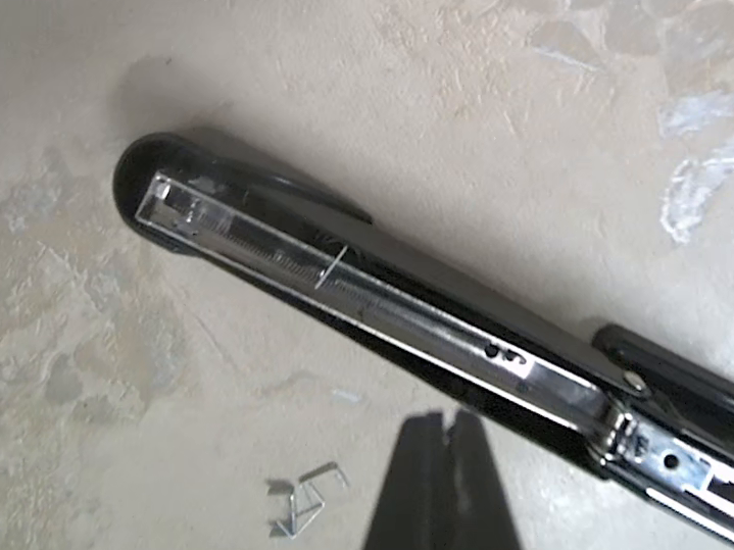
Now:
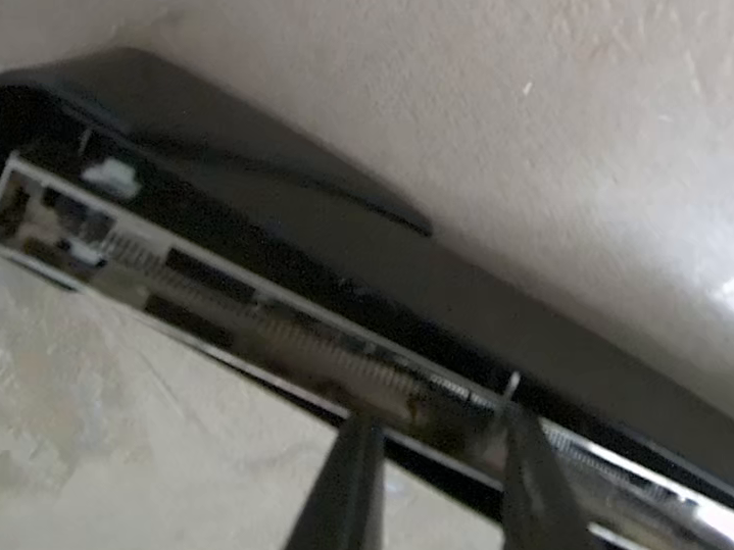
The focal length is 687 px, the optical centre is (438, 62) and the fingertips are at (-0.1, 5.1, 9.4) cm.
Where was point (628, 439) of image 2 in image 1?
[486, 318]
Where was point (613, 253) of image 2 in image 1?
[476, 230]
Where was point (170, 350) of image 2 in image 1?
[218, 310]
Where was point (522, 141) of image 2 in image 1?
[421, 165]
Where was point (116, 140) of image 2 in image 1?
[208, 166]
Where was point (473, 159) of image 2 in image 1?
[394, 178]
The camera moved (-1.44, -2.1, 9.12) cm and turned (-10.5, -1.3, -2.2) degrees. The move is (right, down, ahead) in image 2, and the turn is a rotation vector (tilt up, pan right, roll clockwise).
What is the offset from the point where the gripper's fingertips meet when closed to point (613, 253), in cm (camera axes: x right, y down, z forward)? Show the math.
Match in image 1: (476, 230)
Lens distortion: small
Without the rotation = (476, 230) rotated by (10.5, 1.3, 2.2) degrees = (487, 103)
Shift in y = 103 - 253 = -150 px
Pixels from centre = 103 - 62 = 41 px
Depth = (focal length * move down - pixels from centre * move ahead) / shift = (687 * (-2.1) - 41 * 9.12) / (-150) = (-1442.7 - 373.92) / (-150) = -1816.62 / (-150) = 12.1 cm
Right of the camera: about 3.1 cm
Down from the camera: about 3.2 cm
Offset = (right, down, depth) - fingertips = (3.1, 3.2, 12.1) - (-0.1, 5.1, 9.4) = (3.2, -1.9, 2.7) cm
Would the fingertips close on that exact spot? no
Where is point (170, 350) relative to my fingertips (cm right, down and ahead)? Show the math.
Match in image 1: (218, 310)
Lens distortion: small
Without the rotation = (218, 310) rotated by (10.5, 1.3, 2.2) degrees = (238, 166)
Shift in y = 166 - 350 = -184 px
Pixels from centre = 166 - 62 = 104 px
Depth = (focal length * move down - pixels from centre * move ahead) / shift = (687 * (-2.1) - 104 * 9.12) / (-184) = (-1442.7 - 948.48) / (-184) = -2391.18 / (-184) = 13.0 cm
Right of the camera: about -5.1 cm
Down from the camera: about 5.1 cm
Offset = (right, down, depth) - fingertips = (-5.1, 5.1, 13.0) - (-0.1, 5.1, 9.4) = (-5.0, 0.0, 3.6) cm
Would the fingertips close on that exact spot? no
